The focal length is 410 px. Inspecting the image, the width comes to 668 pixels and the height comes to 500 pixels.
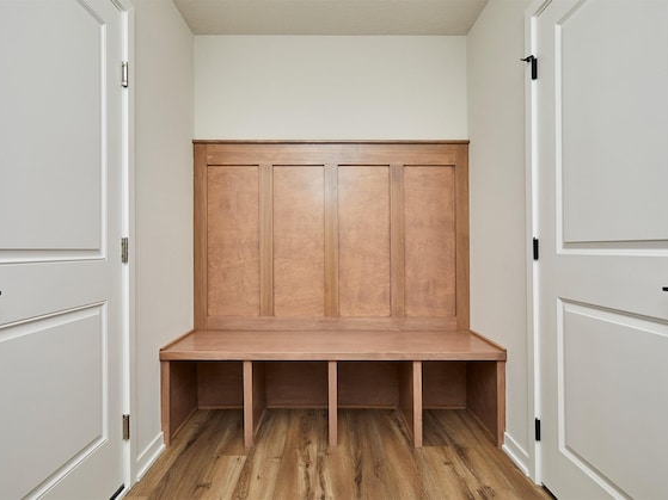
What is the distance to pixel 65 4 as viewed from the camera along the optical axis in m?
1.39

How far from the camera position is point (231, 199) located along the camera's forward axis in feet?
8.90

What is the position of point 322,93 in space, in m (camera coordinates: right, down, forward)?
(-0.08, -1.04, 2.70)

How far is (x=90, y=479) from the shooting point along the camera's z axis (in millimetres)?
1520

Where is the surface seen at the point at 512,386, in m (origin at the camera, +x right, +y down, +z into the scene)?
(0.91, 0.69, 2.07)

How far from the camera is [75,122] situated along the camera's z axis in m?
1.45

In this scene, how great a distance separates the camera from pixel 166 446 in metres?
2.13

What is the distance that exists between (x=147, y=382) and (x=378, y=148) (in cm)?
193

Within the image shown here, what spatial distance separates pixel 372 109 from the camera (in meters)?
2.71

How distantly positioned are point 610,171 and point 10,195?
189cm

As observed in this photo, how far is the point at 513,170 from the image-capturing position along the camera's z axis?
2030 mm

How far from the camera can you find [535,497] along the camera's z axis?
67.0 inches

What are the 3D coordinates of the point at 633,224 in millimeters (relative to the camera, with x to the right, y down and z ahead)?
(944, -79, 1281)

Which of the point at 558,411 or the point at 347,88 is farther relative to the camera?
the point at 347,88

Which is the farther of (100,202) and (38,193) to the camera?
(100,202)

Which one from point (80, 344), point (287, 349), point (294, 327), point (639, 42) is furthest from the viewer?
point (294, 327)

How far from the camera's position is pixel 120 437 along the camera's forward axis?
172cm

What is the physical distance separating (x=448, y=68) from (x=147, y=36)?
1839 millimetres

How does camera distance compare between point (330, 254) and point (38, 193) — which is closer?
point (38, 193)

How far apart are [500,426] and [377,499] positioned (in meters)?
0.84

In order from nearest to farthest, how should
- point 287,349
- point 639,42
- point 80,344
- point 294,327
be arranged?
1. point 639,42
2. point 80,344
3. point 287,349
4. point 294,327

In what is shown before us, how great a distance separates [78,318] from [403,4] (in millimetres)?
2328

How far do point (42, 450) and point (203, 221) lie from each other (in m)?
1.63
